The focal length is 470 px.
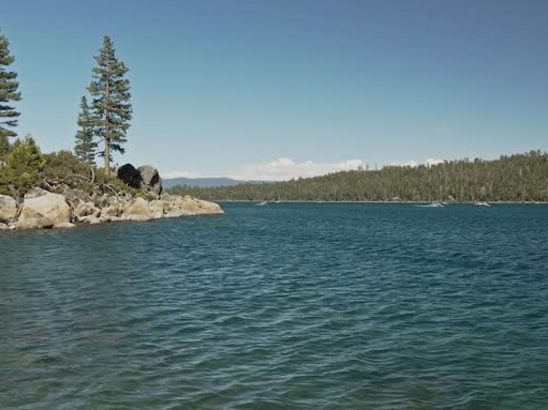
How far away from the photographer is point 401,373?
38.9 feet

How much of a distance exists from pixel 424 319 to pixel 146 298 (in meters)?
12.1

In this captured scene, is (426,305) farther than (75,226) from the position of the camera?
No

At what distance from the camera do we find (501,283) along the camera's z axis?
25.2 meters

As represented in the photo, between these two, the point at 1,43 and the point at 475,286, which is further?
the point at 1,43

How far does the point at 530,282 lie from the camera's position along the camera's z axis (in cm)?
2543

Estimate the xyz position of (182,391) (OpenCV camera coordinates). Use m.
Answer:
(-2.02, 4.20, 10.91)

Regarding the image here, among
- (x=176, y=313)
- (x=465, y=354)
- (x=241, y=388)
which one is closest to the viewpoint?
(x=241, y=388)

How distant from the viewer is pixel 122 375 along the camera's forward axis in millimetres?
12113

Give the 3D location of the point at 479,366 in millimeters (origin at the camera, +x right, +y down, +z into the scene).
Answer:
(5576, 4393, 12275)

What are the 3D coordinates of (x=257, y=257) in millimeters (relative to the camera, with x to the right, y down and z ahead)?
(-1178, 4107, 37112)

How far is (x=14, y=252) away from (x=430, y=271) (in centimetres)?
2970

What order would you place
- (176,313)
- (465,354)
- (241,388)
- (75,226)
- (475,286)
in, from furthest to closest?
(75,226)
(475,286)
(176,313)
(465,354)
(241,388)

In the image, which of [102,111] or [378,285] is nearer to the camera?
[378,285]

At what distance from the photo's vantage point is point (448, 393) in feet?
34.4

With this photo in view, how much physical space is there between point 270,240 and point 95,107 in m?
45.6

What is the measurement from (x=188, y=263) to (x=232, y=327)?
53.7ft

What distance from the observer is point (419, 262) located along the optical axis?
3381cm

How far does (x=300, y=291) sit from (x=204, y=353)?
32.8 feet

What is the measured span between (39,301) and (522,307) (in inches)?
803

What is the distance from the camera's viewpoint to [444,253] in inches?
1564

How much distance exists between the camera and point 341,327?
16529 millimetres

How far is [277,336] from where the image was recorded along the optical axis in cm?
1543
